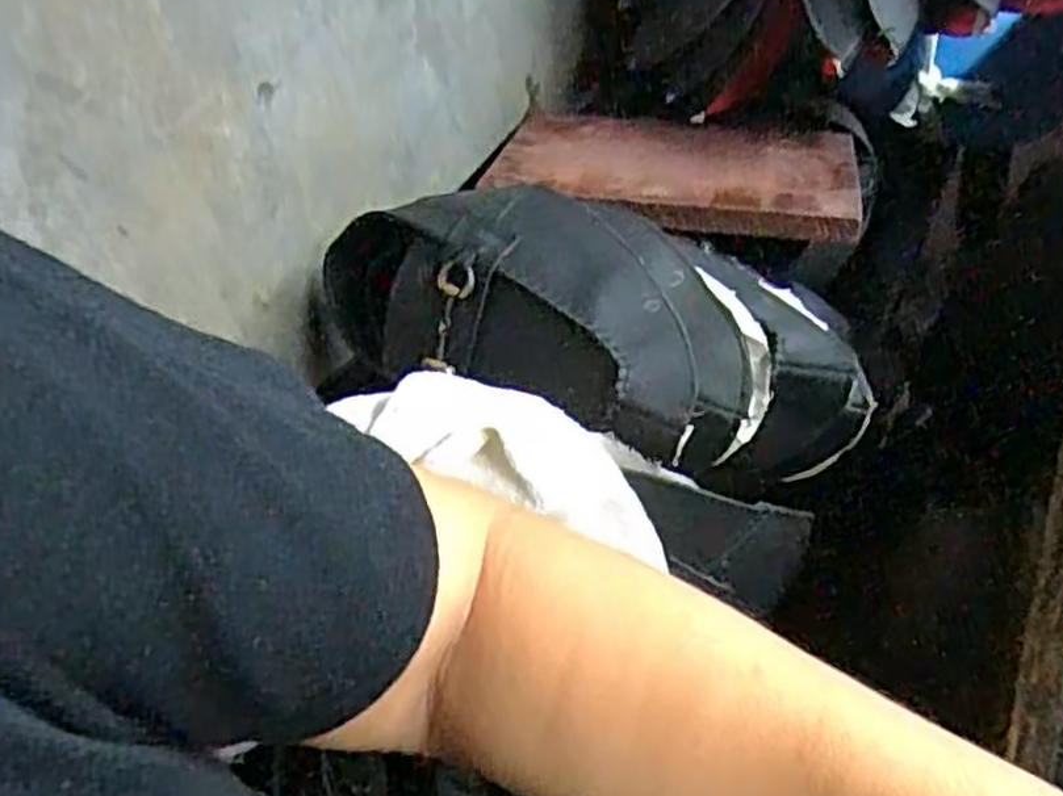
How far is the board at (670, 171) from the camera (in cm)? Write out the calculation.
Edges: (487, 168), (862, 195)
True size ~ 29.6 cm
Size in the image = sqrt((862 - 487)**2 + (195 - 168)**2) = 376 px
Focal length ~ 910 px
Distance = focal length * true size / size in the image = 910 * 29.6 / 376 = 71.6 cm
